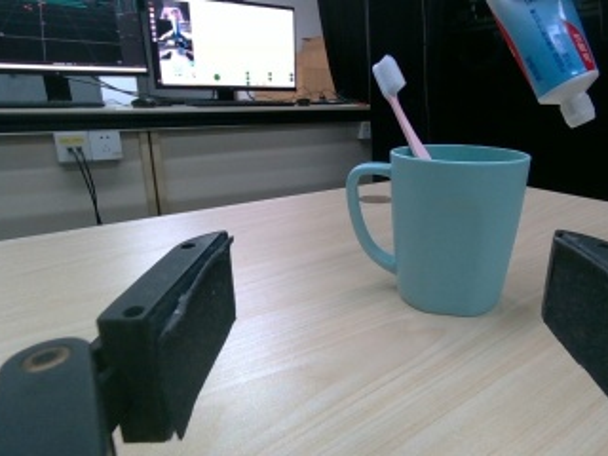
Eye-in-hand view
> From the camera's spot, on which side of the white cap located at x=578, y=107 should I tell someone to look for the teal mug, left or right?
Left
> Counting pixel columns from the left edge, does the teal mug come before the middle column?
No
